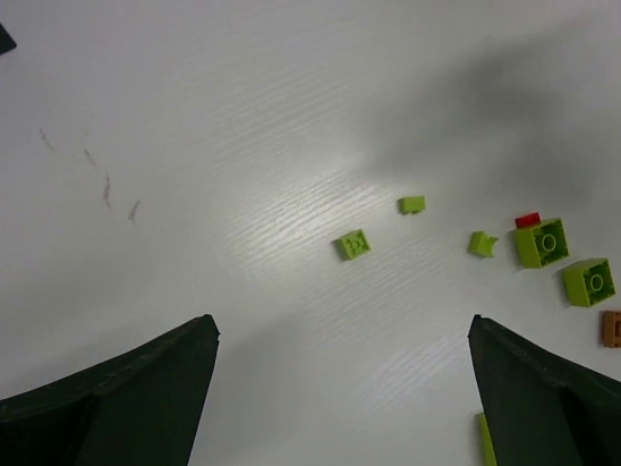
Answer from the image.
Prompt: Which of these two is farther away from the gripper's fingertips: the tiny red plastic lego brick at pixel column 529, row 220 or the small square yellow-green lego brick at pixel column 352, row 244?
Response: tiny red plastic lego brick

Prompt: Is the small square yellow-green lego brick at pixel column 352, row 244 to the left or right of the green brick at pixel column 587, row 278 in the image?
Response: left

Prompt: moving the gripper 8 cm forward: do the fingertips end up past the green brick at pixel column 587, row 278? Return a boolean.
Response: false

